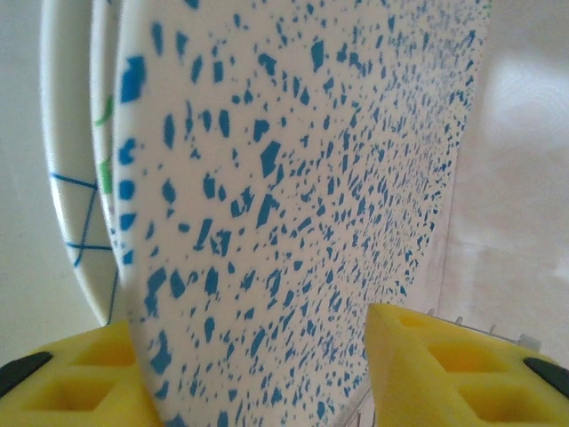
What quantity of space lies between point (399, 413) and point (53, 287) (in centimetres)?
8.1

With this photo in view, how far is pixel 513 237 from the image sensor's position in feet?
1.20

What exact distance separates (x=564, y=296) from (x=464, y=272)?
0.11 metres

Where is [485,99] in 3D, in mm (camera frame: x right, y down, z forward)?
(171, -95, 291)

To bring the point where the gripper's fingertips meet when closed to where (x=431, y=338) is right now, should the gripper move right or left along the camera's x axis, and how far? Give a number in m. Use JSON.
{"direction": "right", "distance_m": 0.030}

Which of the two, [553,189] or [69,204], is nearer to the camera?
[69,204]

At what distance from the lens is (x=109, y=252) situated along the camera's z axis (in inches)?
2.92

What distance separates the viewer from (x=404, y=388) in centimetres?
6.5

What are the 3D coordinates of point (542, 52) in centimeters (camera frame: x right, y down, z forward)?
(18.5, -11.4, 24.5)

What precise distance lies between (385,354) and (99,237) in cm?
6.7

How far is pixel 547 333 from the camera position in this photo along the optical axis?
43.0 centimetres

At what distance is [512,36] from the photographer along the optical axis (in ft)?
0.82

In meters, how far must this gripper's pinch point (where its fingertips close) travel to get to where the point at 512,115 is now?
0.29

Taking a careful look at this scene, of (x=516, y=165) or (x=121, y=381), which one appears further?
(x=516, y=165)

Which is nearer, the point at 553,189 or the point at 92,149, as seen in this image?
the point at 92,149

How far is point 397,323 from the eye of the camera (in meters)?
0.08

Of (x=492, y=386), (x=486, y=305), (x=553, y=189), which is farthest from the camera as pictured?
(x=486, y=305)

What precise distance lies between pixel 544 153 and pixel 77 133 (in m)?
0.34

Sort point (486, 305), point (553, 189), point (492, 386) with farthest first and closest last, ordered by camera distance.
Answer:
point (486, 305) > point (553, 189) > point (492, 386)

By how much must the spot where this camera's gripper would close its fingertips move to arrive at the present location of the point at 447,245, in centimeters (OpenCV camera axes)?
(20.8, 1.4, 34.5)

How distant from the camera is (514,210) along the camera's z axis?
1.130ft

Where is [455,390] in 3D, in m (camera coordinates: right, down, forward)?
(0.028, 0.029, 0.055)

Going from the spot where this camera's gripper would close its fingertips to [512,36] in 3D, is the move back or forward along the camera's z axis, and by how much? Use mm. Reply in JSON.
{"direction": "forward", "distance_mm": 155}

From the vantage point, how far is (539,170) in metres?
0.30

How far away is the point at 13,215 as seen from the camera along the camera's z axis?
7.0 centimetres

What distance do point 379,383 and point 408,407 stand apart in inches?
0.76
